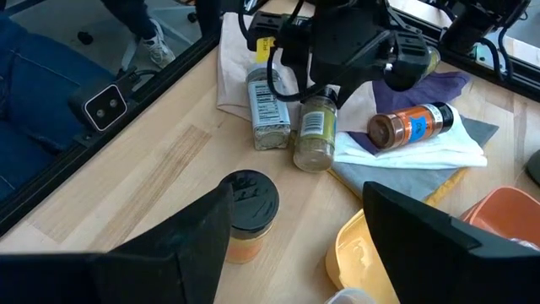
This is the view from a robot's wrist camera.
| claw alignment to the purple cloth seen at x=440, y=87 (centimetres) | 25 right and 0 up |
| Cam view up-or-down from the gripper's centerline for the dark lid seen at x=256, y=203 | down |
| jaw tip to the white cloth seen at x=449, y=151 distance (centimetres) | 33 |
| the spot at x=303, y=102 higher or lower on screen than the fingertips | higher |
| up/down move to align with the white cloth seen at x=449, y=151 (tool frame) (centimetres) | 7 down |
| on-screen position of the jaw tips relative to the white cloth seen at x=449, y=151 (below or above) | below |
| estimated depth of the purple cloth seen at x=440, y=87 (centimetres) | 42 |
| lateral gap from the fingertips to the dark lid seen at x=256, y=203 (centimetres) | 2 left |
